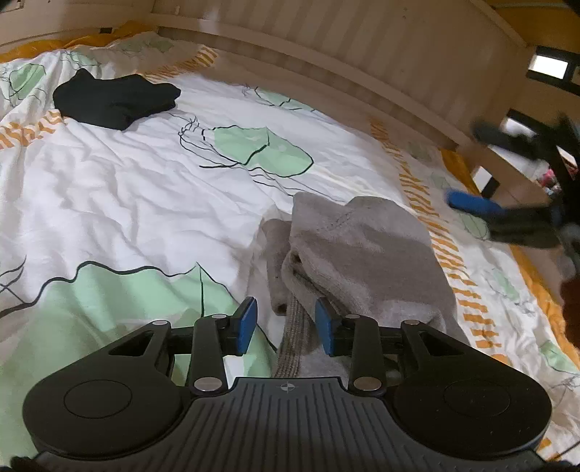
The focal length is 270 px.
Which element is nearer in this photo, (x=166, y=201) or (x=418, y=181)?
(x=166, y=201)

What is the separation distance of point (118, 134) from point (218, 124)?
0.765 feet

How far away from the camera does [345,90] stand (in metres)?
1.082

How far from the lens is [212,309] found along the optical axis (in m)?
0.206

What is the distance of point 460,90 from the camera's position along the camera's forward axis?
986mm

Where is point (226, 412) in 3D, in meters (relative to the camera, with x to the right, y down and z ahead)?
(-0.014, 0.038, 0.051)

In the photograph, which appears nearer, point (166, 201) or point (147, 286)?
point (147, 286)

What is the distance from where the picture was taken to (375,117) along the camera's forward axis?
3.545 ft

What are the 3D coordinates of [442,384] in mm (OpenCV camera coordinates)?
(40, 36, 53)

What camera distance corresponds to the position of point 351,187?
51.3 centimetres

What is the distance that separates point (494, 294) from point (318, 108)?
0.830 meters

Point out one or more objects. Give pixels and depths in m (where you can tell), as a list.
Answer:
- folded black garment (116,98): 0.367 m
- grey garment (355,251)
- white duvet (127,200): 0.261 m

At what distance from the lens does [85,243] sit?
0.581 ft

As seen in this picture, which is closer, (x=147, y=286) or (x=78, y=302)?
(x=78, y=302)

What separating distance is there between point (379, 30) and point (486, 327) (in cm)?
124.2

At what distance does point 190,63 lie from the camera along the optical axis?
847 millimetres

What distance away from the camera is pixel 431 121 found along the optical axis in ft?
3.550
